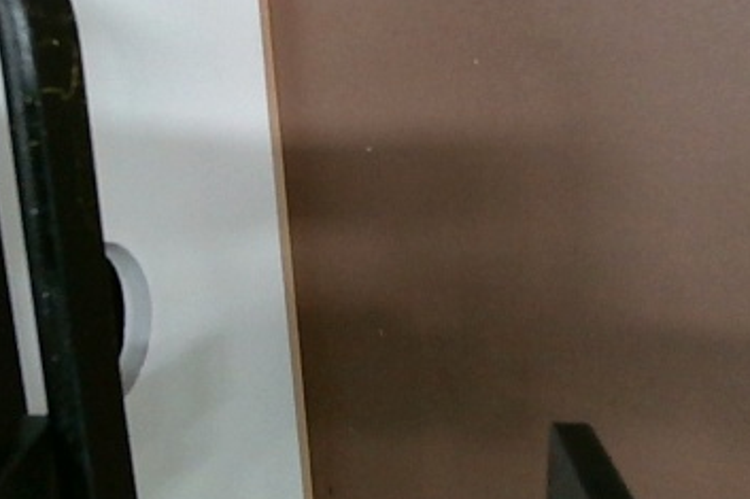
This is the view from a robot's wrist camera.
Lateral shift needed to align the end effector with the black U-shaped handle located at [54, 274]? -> Close to 4.0cm left.
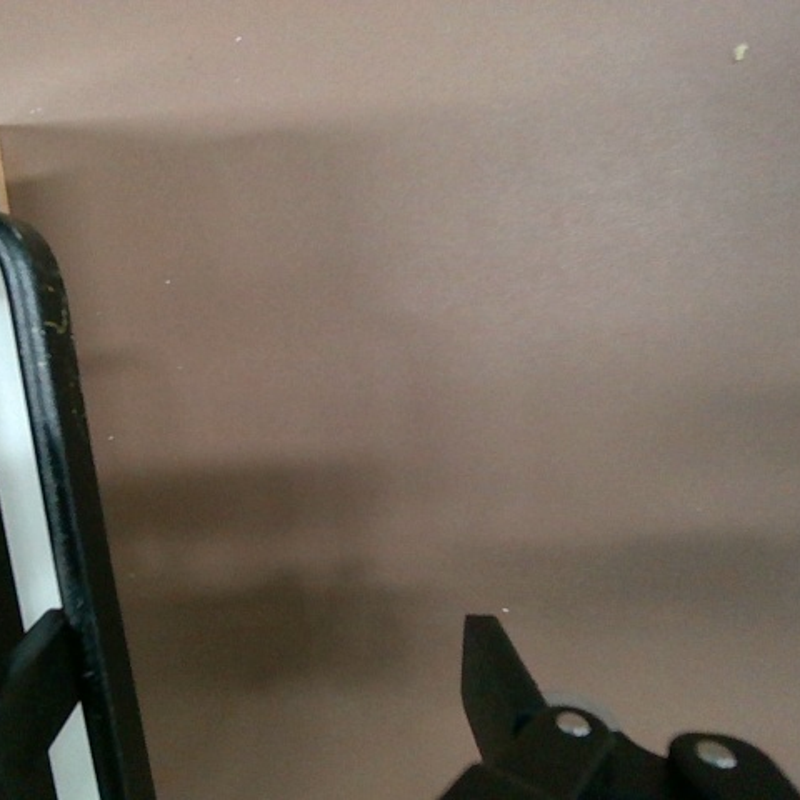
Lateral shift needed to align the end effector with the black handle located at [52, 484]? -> Close to 4.5cm left.
